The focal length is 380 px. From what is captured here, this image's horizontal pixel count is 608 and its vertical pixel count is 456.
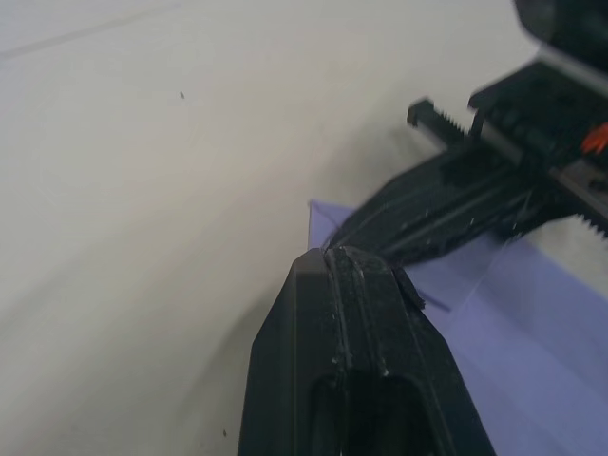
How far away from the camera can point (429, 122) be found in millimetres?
158

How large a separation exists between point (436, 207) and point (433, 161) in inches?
0.82

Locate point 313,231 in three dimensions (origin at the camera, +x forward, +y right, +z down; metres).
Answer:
(0.144, 0.004, 0.002)

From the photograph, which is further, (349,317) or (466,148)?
(466,148)

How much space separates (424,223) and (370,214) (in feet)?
0.055

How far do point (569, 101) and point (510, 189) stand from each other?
31 millimetres

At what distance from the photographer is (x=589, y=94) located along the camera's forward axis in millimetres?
115

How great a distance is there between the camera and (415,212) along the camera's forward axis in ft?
0.389

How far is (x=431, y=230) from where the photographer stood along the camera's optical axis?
0.388ft

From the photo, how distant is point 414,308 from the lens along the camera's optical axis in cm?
6.6

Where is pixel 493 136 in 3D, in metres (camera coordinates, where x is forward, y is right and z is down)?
(0.125, 0.064, -0.031)

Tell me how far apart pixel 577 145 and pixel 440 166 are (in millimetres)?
41

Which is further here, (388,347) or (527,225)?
(527,225)

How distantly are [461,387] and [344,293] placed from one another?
23mm

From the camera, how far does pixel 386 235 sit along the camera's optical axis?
0.114 meters

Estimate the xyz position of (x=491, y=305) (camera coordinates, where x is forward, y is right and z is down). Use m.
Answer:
(0.135, 0.068, 0.029)

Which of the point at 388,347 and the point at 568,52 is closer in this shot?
the point at 388,347

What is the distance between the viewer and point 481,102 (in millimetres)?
122

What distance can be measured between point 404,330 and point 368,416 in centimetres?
1.5

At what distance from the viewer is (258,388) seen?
2.32 inches

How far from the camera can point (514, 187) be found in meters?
0.125
